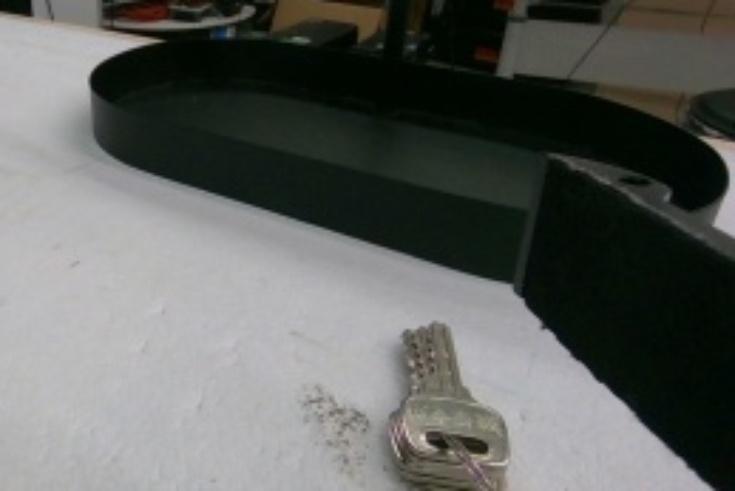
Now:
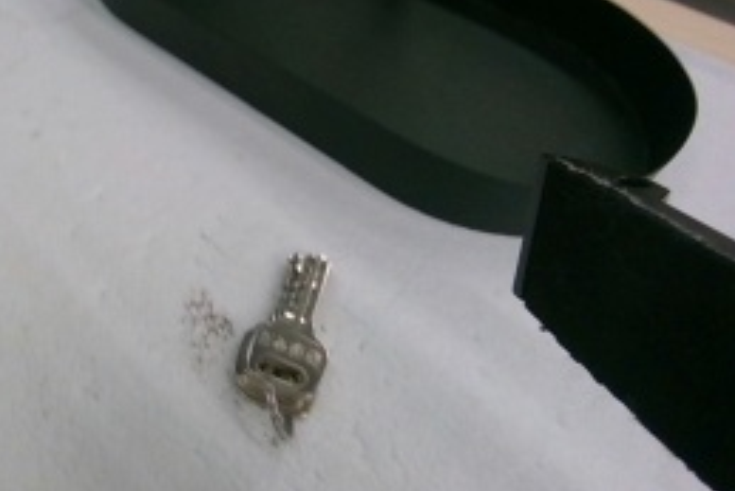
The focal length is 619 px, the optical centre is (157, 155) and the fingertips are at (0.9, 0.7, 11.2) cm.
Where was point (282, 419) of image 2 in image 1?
out of view
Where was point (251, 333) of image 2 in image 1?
[396, 414]
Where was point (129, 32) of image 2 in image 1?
[145, 175]
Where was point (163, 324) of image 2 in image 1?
[284, 428]
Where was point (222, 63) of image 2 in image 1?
[256, 178]
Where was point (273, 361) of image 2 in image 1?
[445, 434]
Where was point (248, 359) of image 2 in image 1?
[410, 440]
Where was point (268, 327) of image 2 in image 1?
[414, 403]
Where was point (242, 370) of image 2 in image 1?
[408, 455]
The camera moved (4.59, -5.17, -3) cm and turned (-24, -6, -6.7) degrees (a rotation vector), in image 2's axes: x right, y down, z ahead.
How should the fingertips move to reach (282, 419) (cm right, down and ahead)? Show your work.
In image 1: out of view, so can't triangulate
Depth by eye ~ 18.6 cm
Right of the camera = (x - centre x) * depth / focal length = (282 - 157) * 18.6 / 619 = 3.8 cm
Down from the camera = (y - centre y) * depth / focal length = (419 - 155) * 18.6 / 619 = 7.9 cm
Offset = (right, down, depth) - fingertips = (3.8, 7.9, 18.6) - (0.9, 0.7, 11.2) = (2.9, 7.2, 7.4) cm
Would the fingertips close on that exact spot? no
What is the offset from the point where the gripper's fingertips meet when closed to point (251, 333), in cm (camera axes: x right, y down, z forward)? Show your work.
In image 1: (396, 414)
Lens distortion: small
Corrected for the turn = (396, 414) rotated by (24, 6, 6.7) degrees = (433, 174)
Disparity in x = 433 - 251 = 182 px
Pixels from centre = 433 - 157 = 276 px
Depth = (focal length * move right - pixels from centre * move ahead) / disparity = (619 * 4.59 - 276 * (-3)) / 182 = (2841.21 - (-828)) / 182 = 3669.21 / 182 = 20.2 cm
Right of the camera = (x - centre x) * depth / focal length = (251 - 157) * 20.2 / 619 = 3.1 cm
Down from the camera = (y - centre y) * depth / focal length = (333 - 155) * 20.2 / 619 = 5.8 cm
Offset = (right, down, depth) - fingertips = (3.1, 5.8, 20.2) - (0.9, 0.7, 11.2) = (2.2, 5.1, 9.0) cm
Would the fingertips close on that exact spot? no
